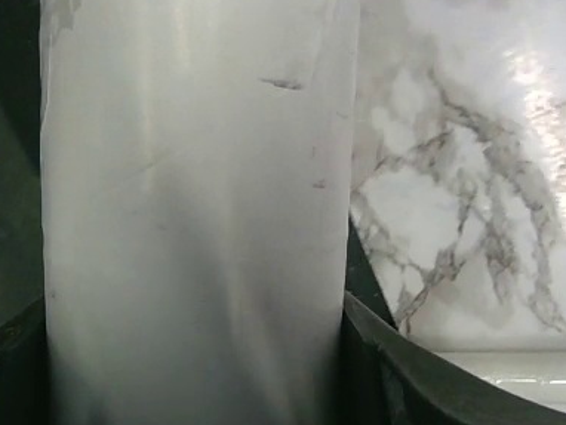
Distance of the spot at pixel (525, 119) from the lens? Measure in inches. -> 11.2in
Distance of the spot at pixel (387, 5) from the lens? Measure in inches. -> 10.9in
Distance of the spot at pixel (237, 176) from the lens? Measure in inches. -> 3.5in
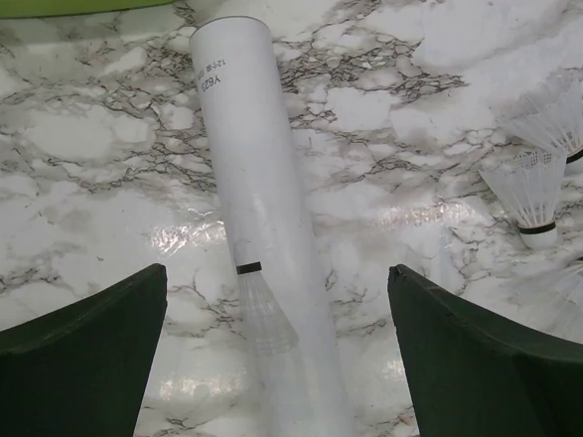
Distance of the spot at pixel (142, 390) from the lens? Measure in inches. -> 4.9in
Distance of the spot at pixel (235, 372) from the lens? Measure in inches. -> 12.7in
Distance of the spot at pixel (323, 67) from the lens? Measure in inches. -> 13.7in
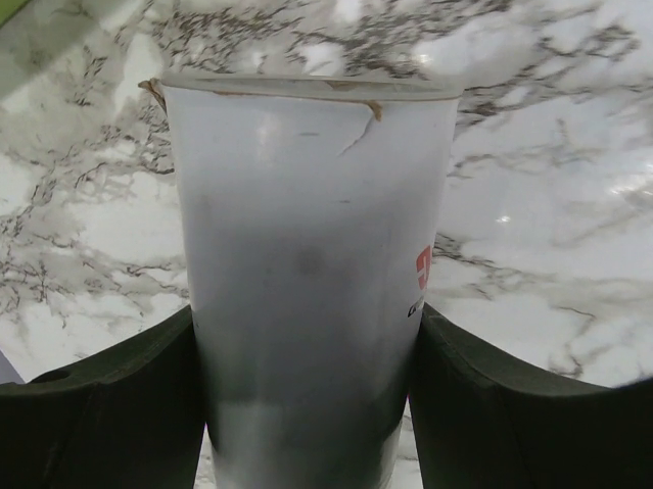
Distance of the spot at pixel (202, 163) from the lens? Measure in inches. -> 3.4in
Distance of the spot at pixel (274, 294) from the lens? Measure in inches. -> 3.3in
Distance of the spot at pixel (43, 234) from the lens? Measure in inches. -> 9.7in
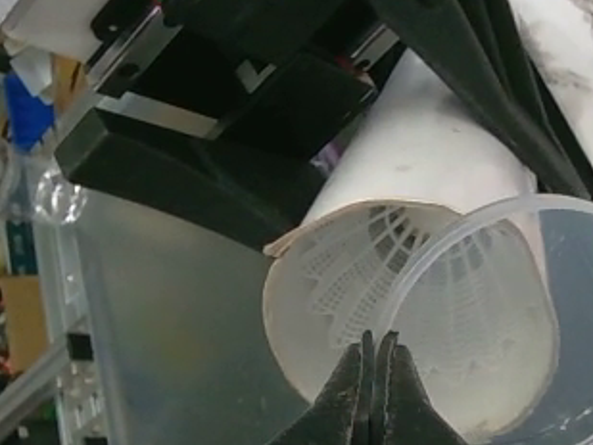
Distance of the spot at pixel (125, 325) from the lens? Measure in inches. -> 31.2in
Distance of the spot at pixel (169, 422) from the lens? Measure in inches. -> 27.7in
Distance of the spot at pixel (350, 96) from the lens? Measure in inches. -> 10.3in
